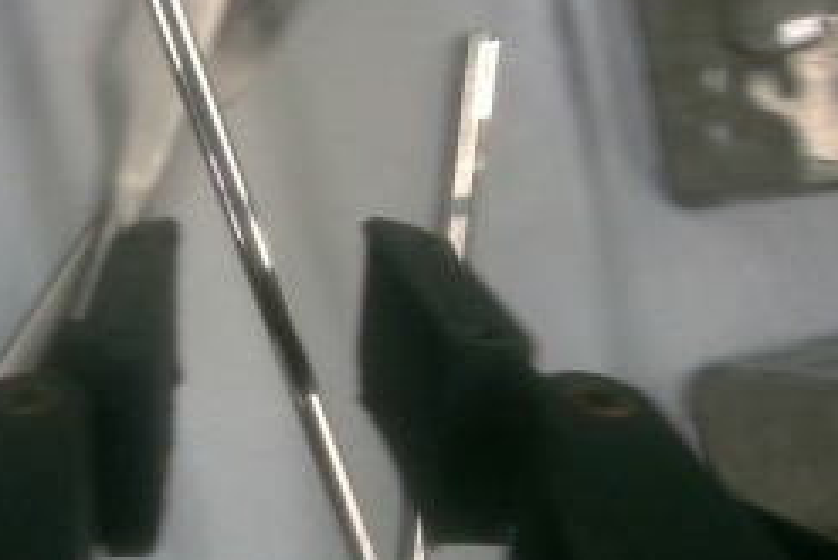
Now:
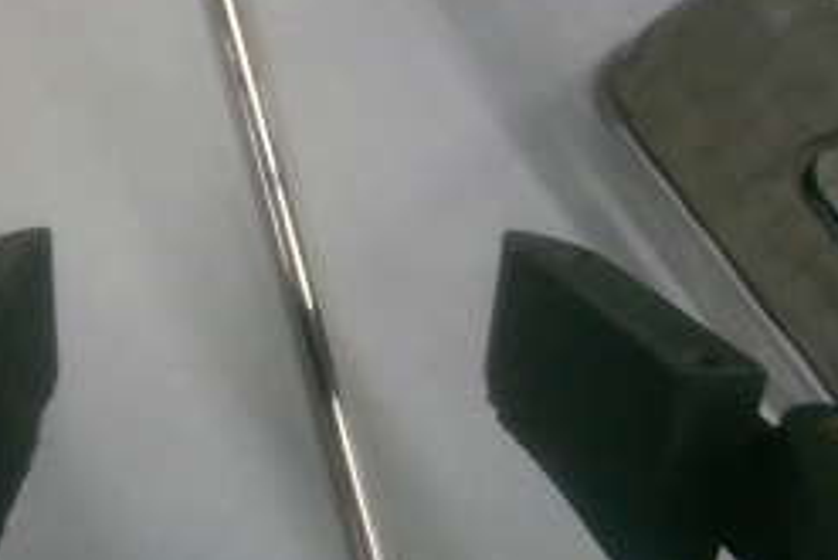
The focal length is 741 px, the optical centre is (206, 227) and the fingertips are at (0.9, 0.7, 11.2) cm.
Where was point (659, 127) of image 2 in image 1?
[720, 444]
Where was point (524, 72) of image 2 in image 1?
[640, 353]
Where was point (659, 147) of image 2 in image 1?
[710, 454]
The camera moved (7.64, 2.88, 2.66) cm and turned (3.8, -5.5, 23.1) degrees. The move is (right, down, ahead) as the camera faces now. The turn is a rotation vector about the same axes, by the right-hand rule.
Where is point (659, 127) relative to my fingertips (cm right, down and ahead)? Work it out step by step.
In image 1: (720, 444)
Lens distortion: small
With the camera's turn undone = (720, 444) rotated by (-3.8, 5.5, -23.1) degrees = (900, 260)
Parallax in x = 900 - 659 = 241 px
Pixels from centre = 900 - 206 = 694 px
Depth = (focal length * move right - pixels from centre * move ahead) / parallax = (741 * 7.64 - 694 * 2.66) / 241 = (5661.24 - 1846.04) / 241 = 3815.2 / 241 = 15.8 cm
Right of the camera ~ 9.8 cm
Down from the camera ~ -2.2 cm
Offset = (right, down, depth) - fingertips = (9.8, -2.2, 15.8) - (0.9, 0.7, 11.2) = (8.9, -2.9, 4.6) cm
If I closed now, would that point be between the fingertips? no
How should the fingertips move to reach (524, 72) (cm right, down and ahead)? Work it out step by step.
In image 1: (640, 353)
Lens distortion: small
With the camera's turn undone = (640, 353) rotated by (-3.8, 5.5, -23.1) degrees = (769, 203)
Parallax in x = 769 - 524 = 245 px
Pixels from centre = 769 - 206 = 563 px
Depth = (focal length * move right - pixels from centre * move ahead) / parallax = (741 * 7.64 - 563 * 2.66) / 245 = (5661.24 - 1497.58) / 245 = 4163.66 / 245 = 17.0 cm
Right of the camera = (x - centre x) * depth / focal length = (524 - 206) * 17.0 / 741 = 7.3 cm
Down from the camera = (y - centre y) * depth / focal length = (72 - 227) * 17.0 / 741 = -3.6 cm
Offset = (right, down, depth) - fingertips = (7.3, -3.6, 17.0) - (0.9, 0.7, 11.2) = (6.4, -4.3, 5.8) cm
If I closed now, would that point be between the fingertips? no
